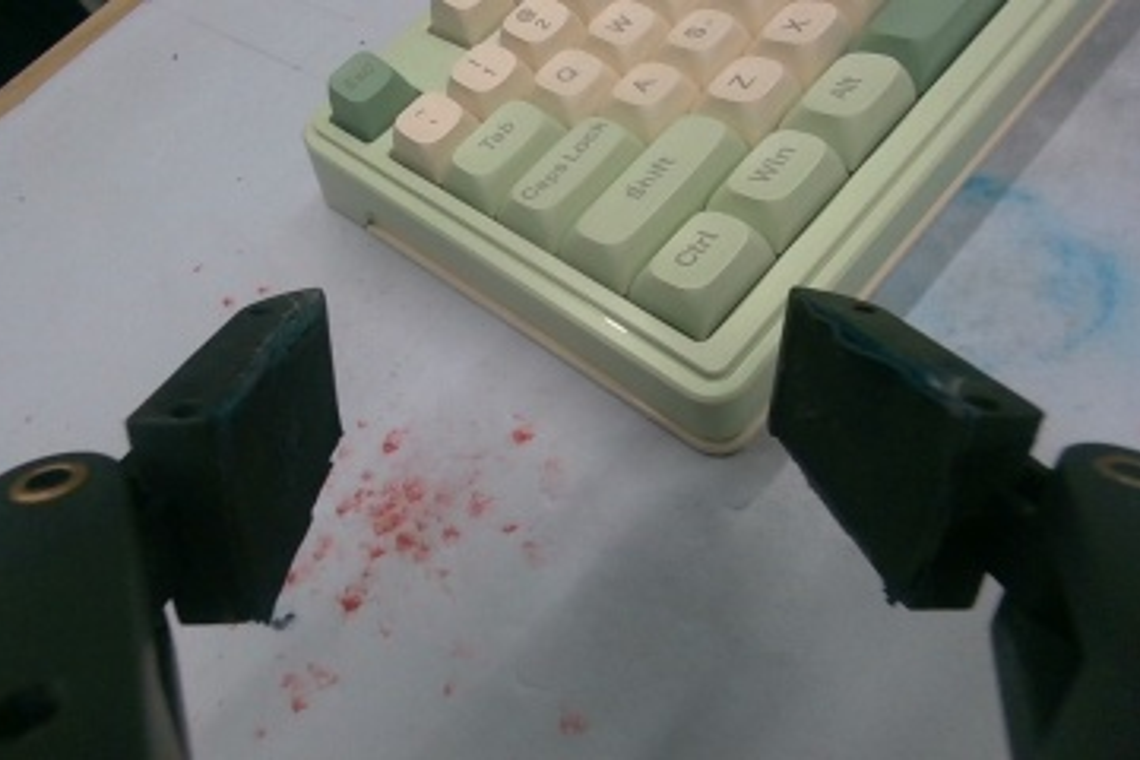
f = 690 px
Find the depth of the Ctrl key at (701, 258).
about 5 inches
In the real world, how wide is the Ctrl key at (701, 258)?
about 1 inch
